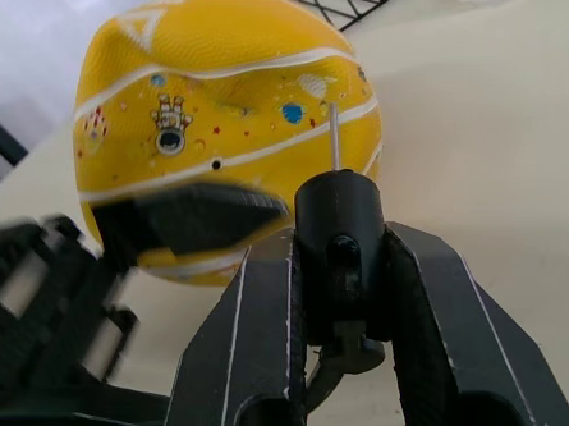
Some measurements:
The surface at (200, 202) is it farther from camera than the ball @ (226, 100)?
no
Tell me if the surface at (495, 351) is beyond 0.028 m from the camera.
yes
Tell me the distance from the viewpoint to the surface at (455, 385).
approximately 6.0 cm
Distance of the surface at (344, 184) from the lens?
approximately 9.6 cm
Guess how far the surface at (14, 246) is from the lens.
approximately 15.0 cm
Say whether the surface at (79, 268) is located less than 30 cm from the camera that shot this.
yes
